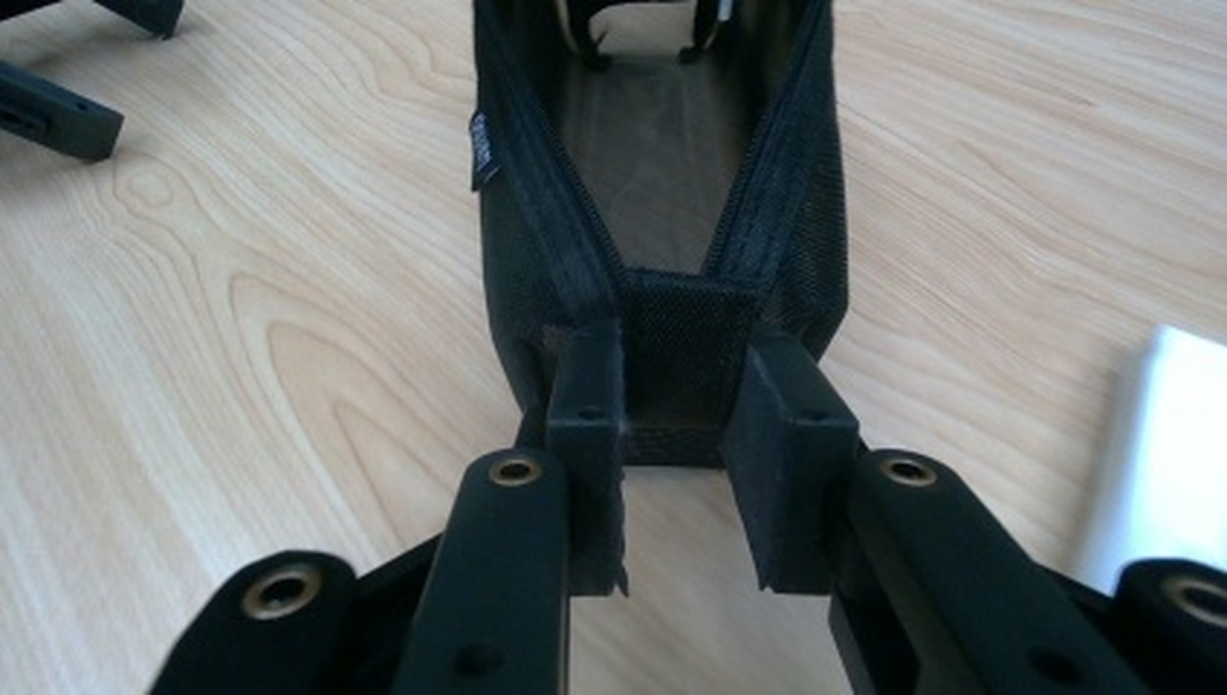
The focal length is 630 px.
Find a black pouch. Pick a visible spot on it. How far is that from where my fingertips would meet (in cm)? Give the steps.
Where the fingertips would meet: at (662, 383), depth ≈ 11.2 cm
Black pouch: at (658, 169), depth ≈ 22.8 cm
Ahead = object depth − fingertip depth = 22.8 − 11.2 = 11.6 cm
Right of the fingertips ≈ 0.8 cm
Down from the fingertips ≈ -7.1 cm
Straight-line distance = √(ahead² + right² + down²) = √(11.6² + 0.8² + (-7.1)²) = 13.6 cm
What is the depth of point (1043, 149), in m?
0.231
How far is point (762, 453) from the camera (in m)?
0.084
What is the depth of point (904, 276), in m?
0.196
